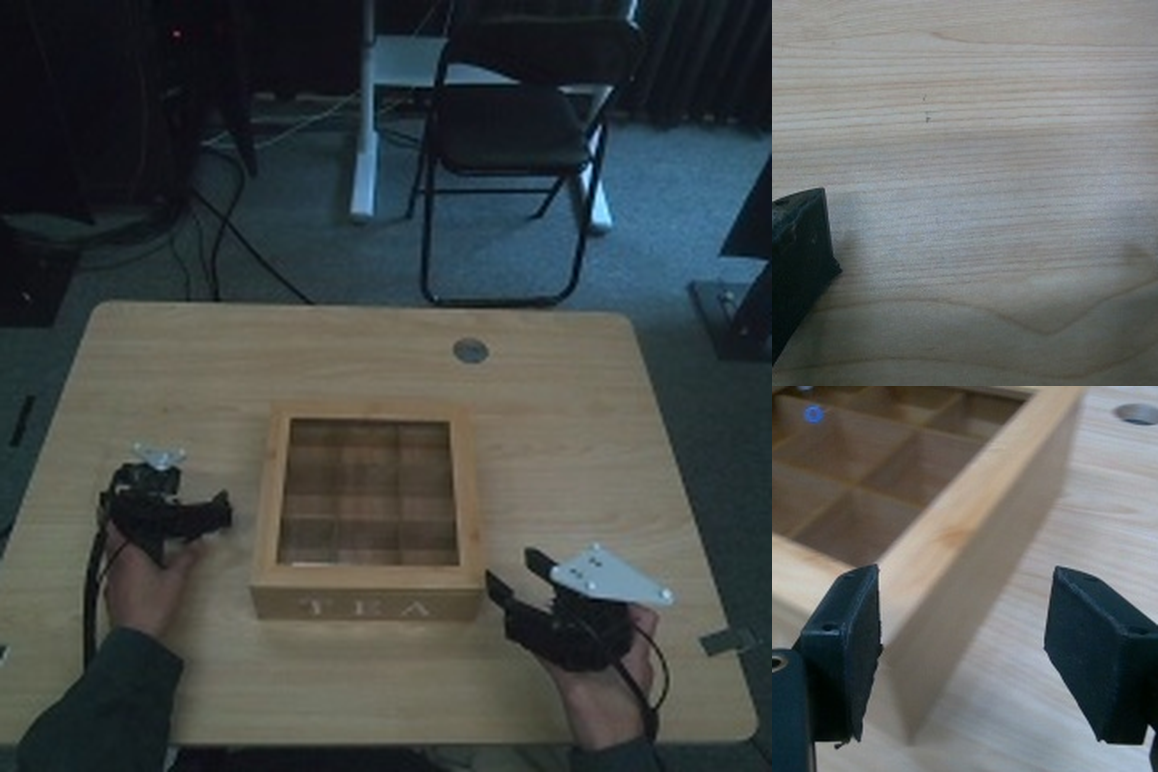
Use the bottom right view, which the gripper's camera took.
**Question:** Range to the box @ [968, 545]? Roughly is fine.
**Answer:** 16 cm

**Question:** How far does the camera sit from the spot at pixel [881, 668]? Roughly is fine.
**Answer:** 14 cm

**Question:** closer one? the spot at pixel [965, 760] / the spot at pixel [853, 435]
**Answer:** The spot at pixel [965, 760]

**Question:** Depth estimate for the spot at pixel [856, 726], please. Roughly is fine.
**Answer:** 8 cm

